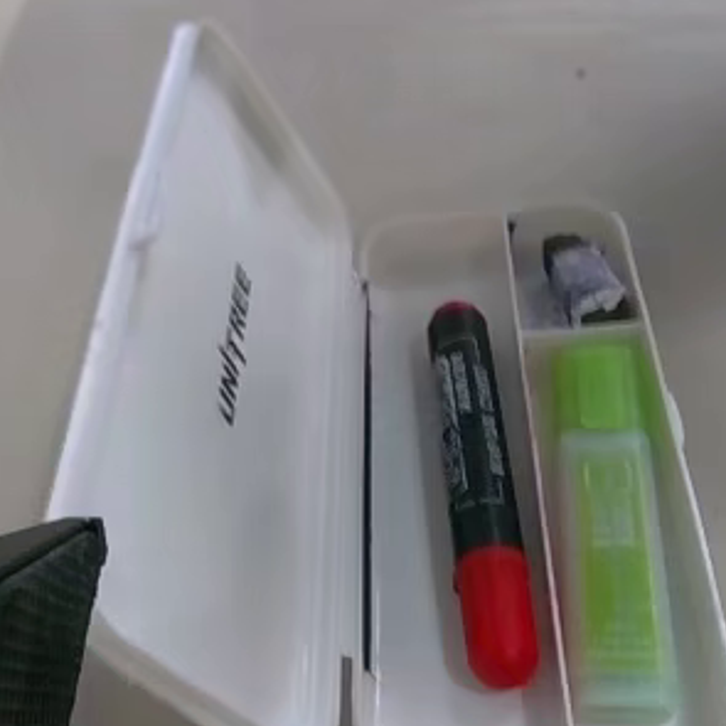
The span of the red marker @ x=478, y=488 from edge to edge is 1.6 centimeters.
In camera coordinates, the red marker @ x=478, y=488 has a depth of 25.0 centimeters.
